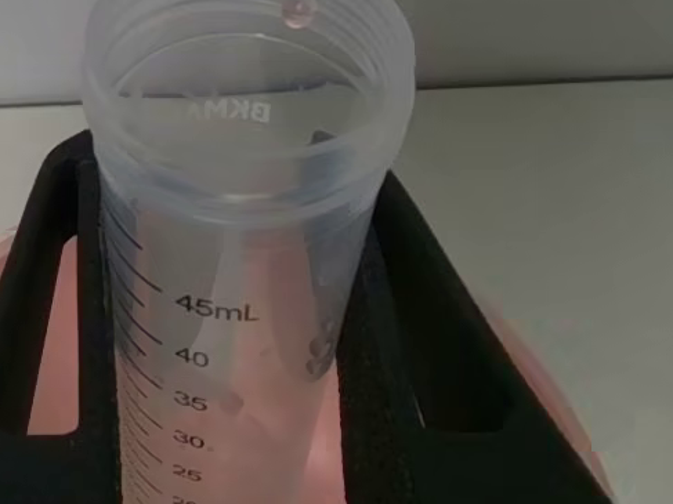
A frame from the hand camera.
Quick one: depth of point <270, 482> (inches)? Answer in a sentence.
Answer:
The estimated depth of point <270, 482> from the camera is 5.3 in.
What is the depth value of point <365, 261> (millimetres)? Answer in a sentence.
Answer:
Seen from the camera, point <365, 261> lies at a depth of 109 mm.
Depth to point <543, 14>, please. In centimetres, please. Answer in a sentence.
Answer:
In camera coordinates, point <543, 14> has a depth of 26.9 cm.
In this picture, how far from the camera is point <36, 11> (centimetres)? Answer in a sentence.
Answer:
Point <36, 11> is at a depth of 21.9 cm.
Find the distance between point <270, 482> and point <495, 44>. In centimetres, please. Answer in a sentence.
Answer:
The distance of point <270, 482> from point <495, 44> is about 18.5 cm.
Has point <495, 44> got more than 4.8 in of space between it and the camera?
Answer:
yes
